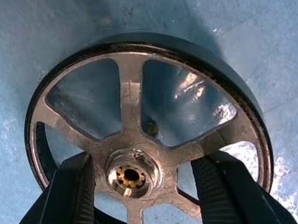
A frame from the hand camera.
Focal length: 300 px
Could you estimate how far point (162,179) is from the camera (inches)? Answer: about 4.0 inches
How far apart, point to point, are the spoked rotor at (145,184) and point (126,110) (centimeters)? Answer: about 2.5 centimeters
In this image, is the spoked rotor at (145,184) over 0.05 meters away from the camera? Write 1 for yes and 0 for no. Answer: 1
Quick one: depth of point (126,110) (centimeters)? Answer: about 9.7 centimeters
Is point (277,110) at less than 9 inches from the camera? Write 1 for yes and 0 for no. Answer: 1
